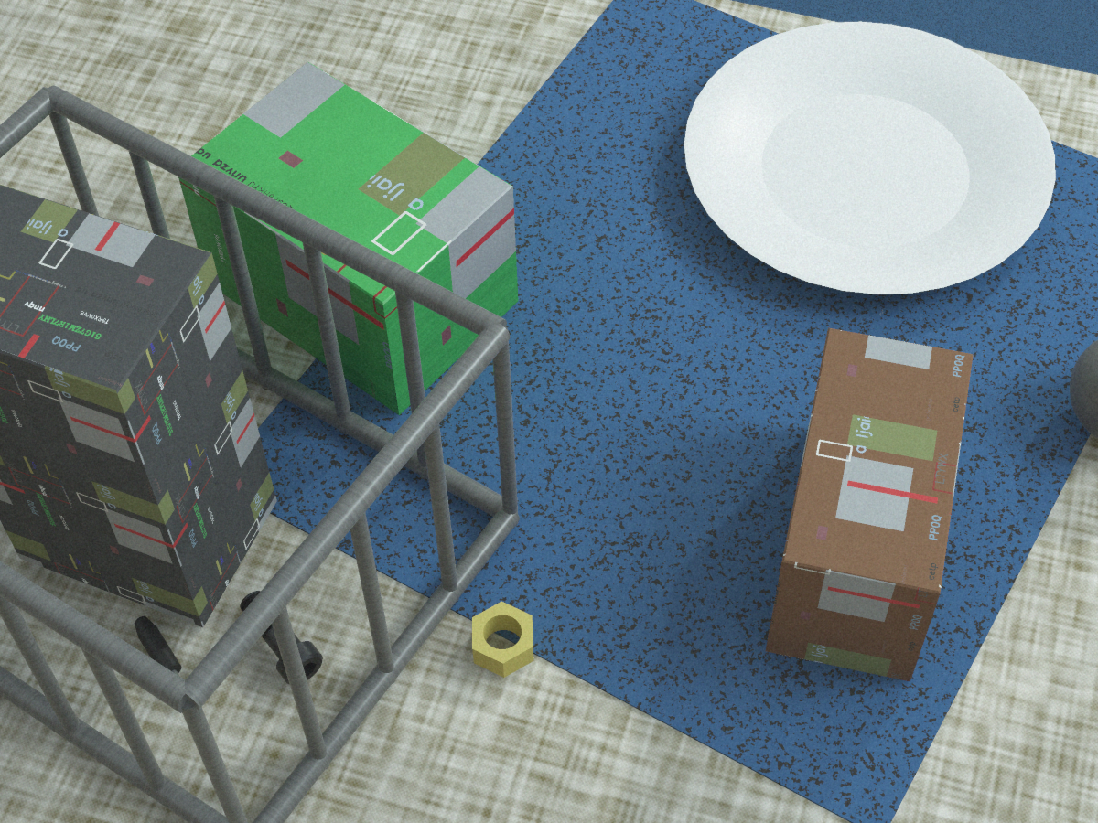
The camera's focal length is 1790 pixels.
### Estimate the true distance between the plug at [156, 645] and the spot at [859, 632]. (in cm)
about 29.6cm

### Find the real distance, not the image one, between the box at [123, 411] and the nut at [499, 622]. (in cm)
about 20.4cm

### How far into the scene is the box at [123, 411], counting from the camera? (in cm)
about 64.2cm

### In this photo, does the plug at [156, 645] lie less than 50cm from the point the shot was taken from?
no

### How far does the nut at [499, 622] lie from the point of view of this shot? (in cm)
about 76.9cm

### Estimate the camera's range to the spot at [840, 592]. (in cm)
about 71.2cm

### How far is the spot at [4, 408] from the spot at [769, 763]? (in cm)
about 33.7cm

